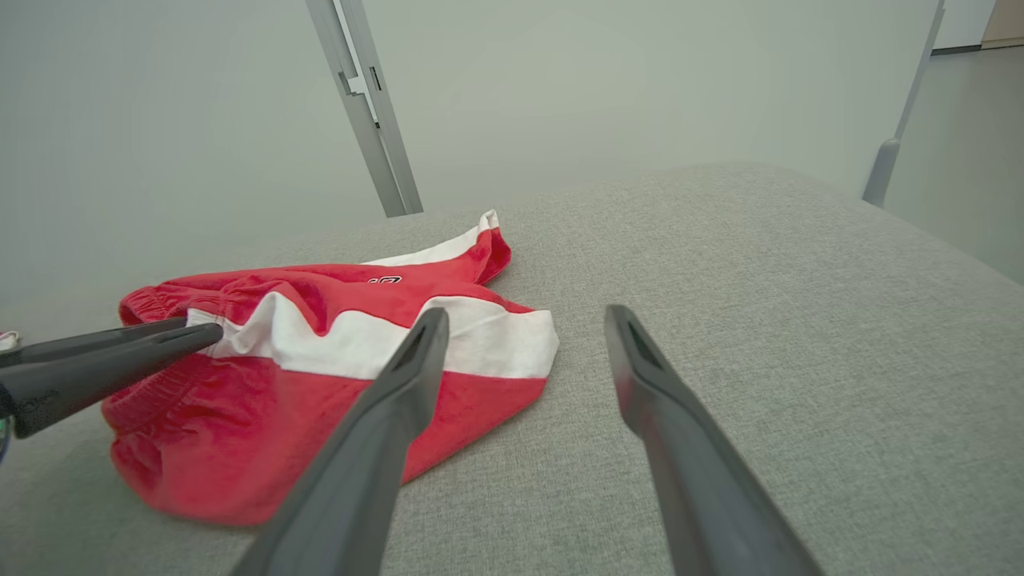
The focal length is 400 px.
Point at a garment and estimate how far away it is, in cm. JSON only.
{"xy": [320, 320], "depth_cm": 21.4}
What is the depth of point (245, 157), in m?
0.691
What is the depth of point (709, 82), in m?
0.671
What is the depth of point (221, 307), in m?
0.218
